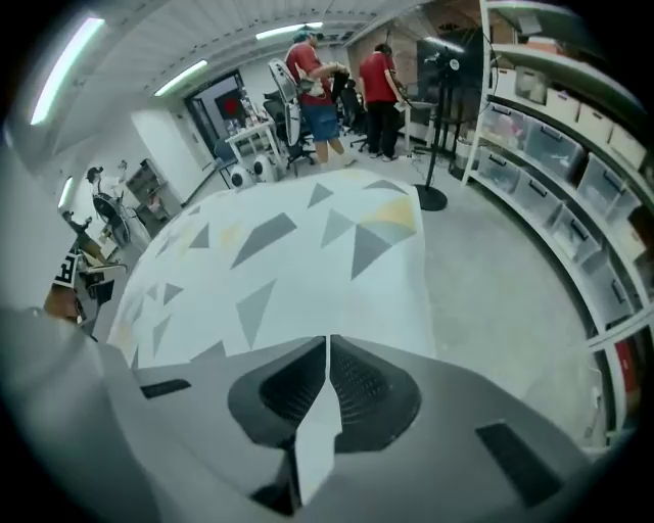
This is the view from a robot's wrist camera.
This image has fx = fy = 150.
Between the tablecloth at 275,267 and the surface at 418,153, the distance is 2.70 m.
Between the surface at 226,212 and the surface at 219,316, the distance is 0.24 m.
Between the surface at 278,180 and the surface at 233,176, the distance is 0.60 m.
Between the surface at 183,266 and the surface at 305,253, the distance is 0.26 m.
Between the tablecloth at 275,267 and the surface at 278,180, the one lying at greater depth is the surface at 278,180.
